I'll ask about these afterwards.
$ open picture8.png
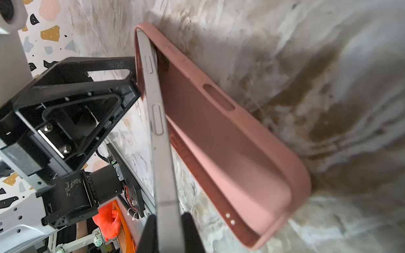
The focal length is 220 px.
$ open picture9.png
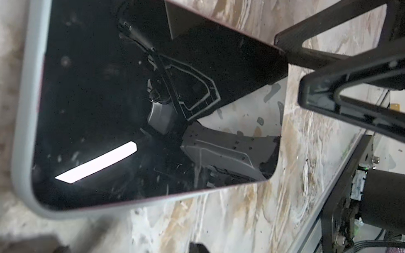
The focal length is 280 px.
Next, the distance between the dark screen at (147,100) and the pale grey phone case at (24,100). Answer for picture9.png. About 4.4 cm
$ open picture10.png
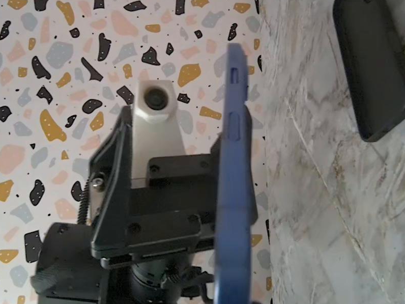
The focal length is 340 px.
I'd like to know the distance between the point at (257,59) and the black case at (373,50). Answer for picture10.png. About 52.0 cm
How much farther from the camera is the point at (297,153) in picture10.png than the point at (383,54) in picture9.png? 36.9 cm
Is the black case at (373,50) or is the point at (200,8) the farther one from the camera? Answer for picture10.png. The point at (200,8)
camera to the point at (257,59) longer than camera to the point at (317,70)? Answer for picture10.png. Yes
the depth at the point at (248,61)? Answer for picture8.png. About 9.9 cm
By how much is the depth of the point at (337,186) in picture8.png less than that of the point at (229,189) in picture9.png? 8.9 cm
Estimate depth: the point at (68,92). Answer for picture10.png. About 76.4 cm
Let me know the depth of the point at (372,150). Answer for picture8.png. About 7.6 cm
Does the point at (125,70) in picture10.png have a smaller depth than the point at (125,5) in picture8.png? No
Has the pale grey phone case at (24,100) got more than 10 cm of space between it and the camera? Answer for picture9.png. No
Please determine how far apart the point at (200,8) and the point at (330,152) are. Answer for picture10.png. About 53.6 cm
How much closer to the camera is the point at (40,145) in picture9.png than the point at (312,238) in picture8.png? 3.9 cm
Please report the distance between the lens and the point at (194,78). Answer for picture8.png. About 11.8 cm
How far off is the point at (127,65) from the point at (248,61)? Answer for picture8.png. About 12.6 cm
